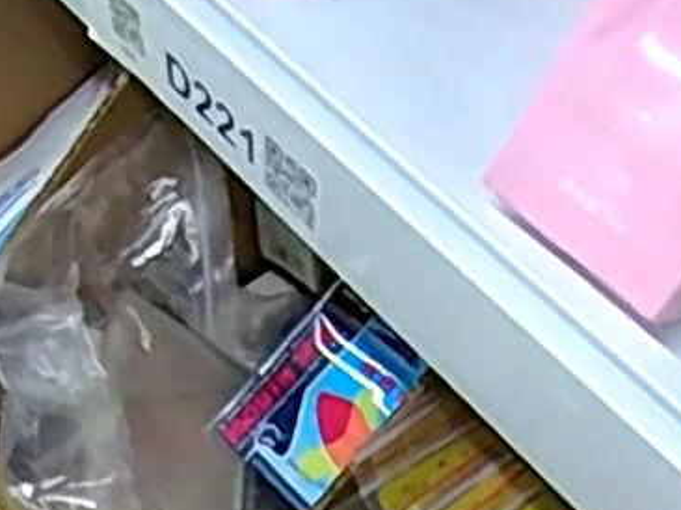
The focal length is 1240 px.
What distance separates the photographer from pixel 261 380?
1.846ft

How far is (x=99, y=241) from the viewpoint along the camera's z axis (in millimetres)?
510

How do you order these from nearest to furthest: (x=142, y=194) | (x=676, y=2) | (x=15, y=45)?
(x=676, y=2), (x=142, y=194), (x=15, y=45)

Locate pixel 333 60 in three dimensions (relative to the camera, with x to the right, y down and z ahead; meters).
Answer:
(-0.002, -0.056, 0.356)

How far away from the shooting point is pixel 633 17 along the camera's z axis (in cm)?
28.6

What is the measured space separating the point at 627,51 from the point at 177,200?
264mm

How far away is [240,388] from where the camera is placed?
1.849ft

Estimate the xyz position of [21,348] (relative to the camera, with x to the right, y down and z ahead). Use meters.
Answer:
(-0.125, 0.037, 0.480)

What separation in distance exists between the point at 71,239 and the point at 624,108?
275 mm

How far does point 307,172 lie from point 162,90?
73 mm

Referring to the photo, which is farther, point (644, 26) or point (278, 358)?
point (278, 358)

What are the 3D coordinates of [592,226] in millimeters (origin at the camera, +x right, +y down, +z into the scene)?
(58, -7, 293)

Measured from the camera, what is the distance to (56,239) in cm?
49.3

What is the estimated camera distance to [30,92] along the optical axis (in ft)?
2.182

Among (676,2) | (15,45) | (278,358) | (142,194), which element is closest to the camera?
(676,2)

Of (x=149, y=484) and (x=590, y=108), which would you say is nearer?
(x=590, y=108)

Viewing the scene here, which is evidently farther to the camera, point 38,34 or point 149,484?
point 38,34

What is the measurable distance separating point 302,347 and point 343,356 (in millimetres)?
19

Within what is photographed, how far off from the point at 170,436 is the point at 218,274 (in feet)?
0.297

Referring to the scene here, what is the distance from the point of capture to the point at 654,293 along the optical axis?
28.5cm

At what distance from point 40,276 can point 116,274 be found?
0.120 feet

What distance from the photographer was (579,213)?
0.966 feet

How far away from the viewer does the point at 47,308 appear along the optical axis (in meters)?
0.486
